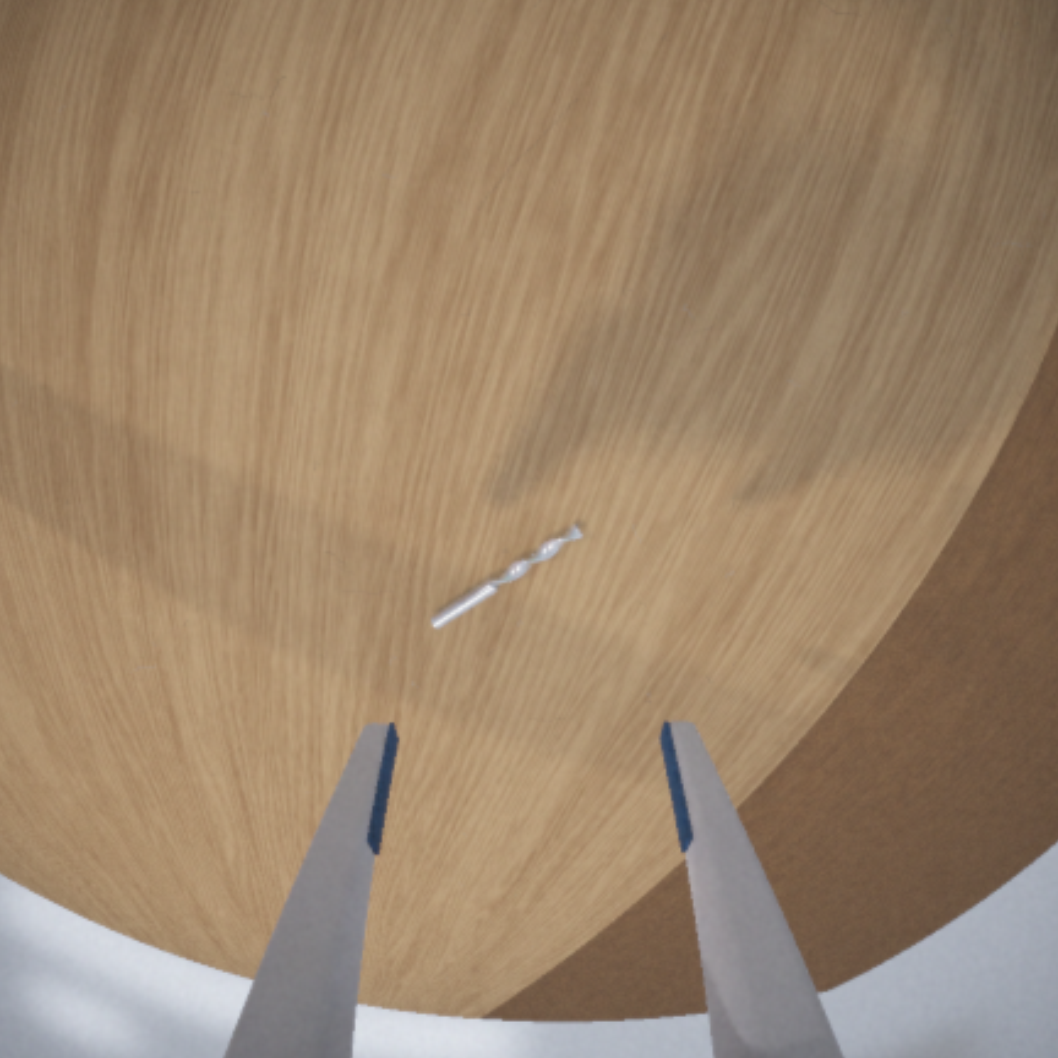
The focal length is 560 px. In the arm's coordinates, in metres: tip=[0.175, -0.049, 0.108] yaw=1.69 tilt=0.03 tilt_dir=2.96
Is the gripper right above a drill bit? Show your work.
Drill bit: pixel (505, 576)
Going straight down, the gripper lands at: (526, 570)
Gap right in the picture: about -0.008 m
Gap up in the picture: about 0.000 m
Picture right, in the arm's axes = (cos(yaw), sin(yaw)) = (cos(1.69), sin(1.69)) = (-0.119, 0.993)
Picture up, in the arm's axes = (-sin(yaw), cos(yaw)) = (-0.993, -0.119)
Move = gap right * picture right + gap up * picture up = -0.008 * (-0.119, 0.993) + 0.000 * (-0.993, -0.119) = (0.001, -0.008) m
Target = tip + move = (0.175, -0.049) + (0.001, -0.008) = (0.176, -0.057) m
Distance to move = sqrt(0.001^2 + (-0.008)^2) = 0.008 m
Lined up (within 0.02 m)? 0.008 < 0.02, so yes
